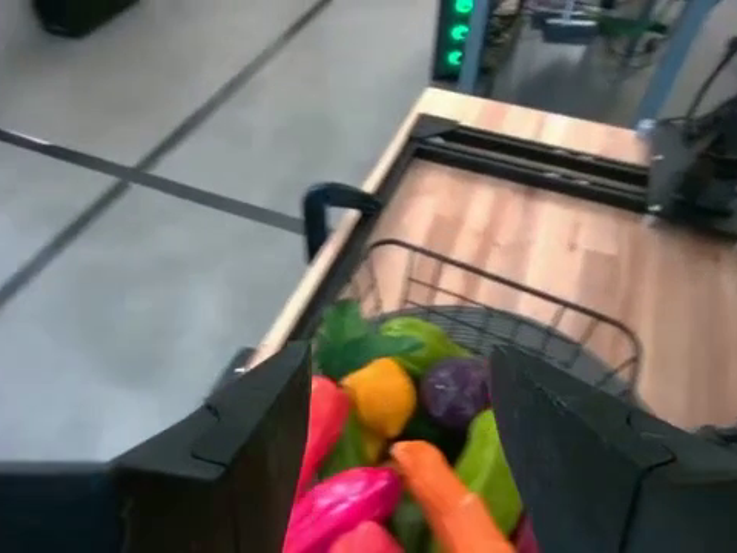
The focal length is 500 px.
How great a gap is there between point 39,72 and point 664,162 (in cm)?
282.9

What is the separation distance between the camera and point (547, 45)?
99.87 inches

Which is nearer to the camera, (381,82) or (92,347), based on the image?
(92,347)

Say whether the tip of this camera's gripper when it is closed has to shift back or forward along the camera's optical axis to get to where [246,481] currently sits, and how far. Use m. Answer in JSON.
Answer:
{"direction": "back", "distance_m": 0.049}

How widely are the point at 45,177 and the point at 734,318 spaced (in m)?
2.220

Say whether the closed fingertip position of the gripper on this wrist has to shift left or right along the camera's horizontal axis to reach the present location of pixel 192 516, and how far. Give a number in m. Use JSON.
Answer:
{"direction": "left", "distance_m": 0.025}

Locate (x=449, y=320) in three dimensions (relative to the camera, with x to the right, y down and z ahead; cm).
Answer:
(8.3, 4.5, 51.5)

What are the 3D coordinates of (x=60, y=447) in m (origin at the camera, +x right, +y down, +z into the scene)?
(-0.785, 0.437, 1.246)

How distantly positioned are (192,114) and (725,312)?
2.202 meters

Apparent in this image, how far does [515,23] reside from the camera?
7.583 ft

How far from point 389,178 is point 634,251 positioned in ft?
1.009

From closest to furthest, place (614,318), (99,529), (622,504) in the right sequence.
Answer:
(99,529) < (622,504) < (614,318)

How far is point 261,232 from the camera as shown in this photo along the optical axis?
5.744 feet

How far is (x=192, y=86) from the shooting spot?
2.381 meters

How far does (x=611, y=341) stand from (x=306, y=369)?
19.18 inches

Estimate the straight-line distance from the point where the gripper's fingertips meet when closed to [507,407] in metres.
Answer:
0.023

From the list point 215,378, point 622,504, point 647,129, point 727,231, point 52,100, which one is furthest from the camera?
point 52,100

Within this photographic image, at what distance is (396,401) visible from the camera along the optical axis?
37.6 cm

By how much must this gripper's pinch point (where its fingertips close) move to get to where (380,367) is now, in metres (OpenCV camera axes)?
(0.000, 0.052, 0.281)

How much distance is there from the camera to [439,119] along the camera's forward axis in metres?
0.718

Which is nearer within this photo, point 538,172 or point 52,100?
point 538,172

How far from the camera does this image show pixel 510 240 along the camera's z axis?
0.593 metres

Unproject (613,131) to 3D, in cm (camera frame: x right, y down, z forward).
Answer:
(35.9, -21.2, 72.9)

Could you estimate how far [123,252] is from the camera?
5.511 ft

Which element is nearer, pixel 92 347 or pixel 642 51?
pixel 92 347

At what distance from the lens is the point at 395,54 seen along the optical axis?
259.8 centimetres

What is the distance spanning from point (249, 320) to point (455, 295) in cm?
107.4
